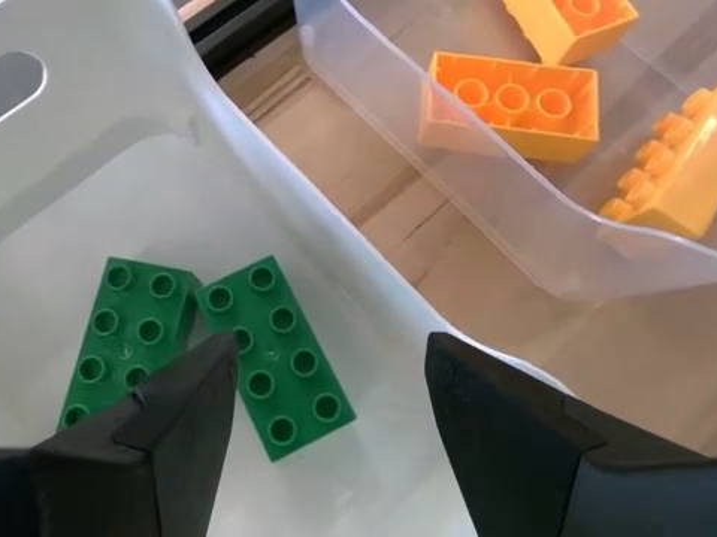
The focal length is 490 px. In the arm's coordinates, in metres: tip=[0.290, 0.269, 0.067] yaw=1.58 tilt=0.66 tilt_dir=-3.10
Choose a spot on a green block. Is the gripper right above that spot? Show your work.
Green block: pixel (290, 390)
Going straight down, the gripper lands at: (330, 380)
Error right in the picture ≈ -0.013 m
Error up in the picture ≈ -0.004 m
Picture right, in the arm's axes = (cos(yaw), sin(yaw)) = (cos(1.58), sin(1.58)) = (-0.009, 1.000)
Picture up, in the arm's axes = (-sin(yaw), cos(yaw)) = (-1.000, -0.009)
Move = error right · picture right + error up · picture up = -0.013 · (-0.009, 1.000) + (-0.004) · (-1.000, -0.009) = (0.004, -0.013) m
Goal = tip + move = (0.290, 0.269) + (0.004, -0.013) = (0.294, 0.256) m
Length of the move = √(0.004² + (-0.013)²) = 0.014 m
Lined up (within 0.02 m)? 0.014 < 0.02, so yes
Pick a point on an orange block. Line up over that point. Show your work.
Orange block: pixel (534, 99)
Going straight down, the gripper lands at: (330, 380)
Error right in the picture ≈ 0.084 m
Error up in the picture ≈ 0.109 m
Picture right, in the arm's axes = (cos(yaw), sin(yaw)) = (cos(1.58), sin(1.58)) = (-0.009, 1.000)
Picture up, in the arm's axes = (-sin(yaw), cos(yaw)) = (-1.000, -0.009)
Move = error right · picture right + error up · picture up = 0.084 · (-0.009, 1.000) + 0.109 · (-1.000, -0.009) = (-0.110, 0.083) m
Goal = tip + move = (0.290, 0.269) + (-0.110, 0.083) = (0.180, 0.352) m
Length of the move = √((-0.110)² + 0.083²) = 0.138 m
Lined up already (within 0.02 m)? 0.138 ≥ 0.02, so no
